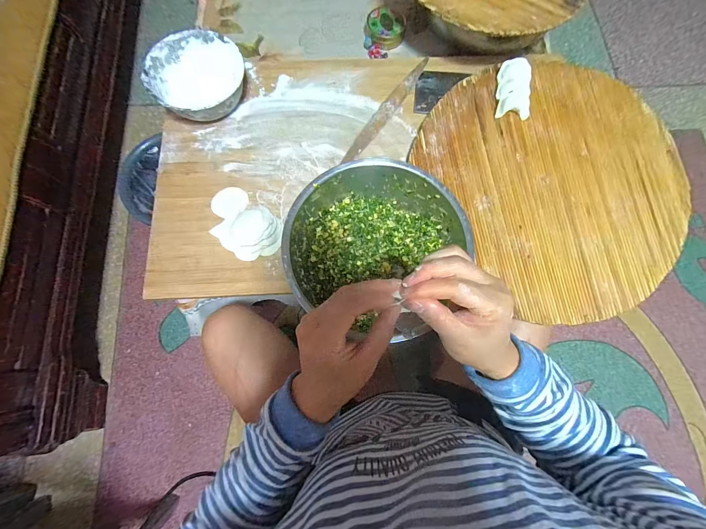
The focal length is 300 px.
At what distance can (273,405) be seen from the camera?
28.3 centimetres

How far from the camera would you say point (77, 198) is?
84.5 centimetres

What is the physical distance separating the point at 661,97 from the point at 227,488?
1771 millimetres

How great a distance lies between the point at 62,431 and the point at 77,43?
1.064 metres

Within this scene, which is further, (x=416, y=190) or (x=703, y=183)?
(x=703, y=183)

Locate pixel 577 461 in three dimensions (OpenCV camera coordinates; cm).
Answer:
(22.3, 19.6, 30.0)

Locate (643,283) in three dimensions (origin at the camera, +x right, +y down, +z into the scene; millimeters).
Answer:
(459, 31, 476)

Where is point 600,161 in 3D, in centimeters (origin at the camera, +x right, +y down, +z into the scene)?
(41.7, -17.4, 50.9)

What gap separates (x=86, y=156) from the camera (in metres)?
0.886

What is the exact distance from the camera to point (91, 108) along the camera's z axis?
3.001 ft

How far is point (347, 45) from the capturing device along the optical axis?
623mm

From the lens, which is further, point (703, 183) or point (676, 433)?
point (703, 183)

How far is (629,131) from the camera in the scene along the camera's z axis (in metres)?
0.517

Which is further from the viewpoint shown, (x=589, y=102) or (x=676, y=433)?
(x=676, y=433)

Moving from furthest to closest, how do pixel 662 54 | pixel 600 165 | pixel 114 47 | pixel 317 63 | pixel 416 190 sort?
pixel 662 54 → pixel 114 47 → pixel 317 63 → pixel 600 165 → pixel 416 190

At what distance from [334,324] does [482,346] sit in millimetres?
132

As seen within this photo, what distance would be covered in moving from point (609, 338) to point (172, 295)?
121.9cm

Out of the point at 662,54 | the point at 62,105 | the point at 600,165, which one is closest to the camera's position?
the point at 600,165

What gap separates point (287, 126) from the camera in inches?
21.27

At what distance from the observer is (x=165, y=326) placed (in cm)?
93.0

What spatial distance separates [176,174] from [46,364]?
618 mm

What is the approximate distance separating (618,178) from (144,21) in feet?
5.395

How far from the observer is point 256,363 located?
0.508 metres
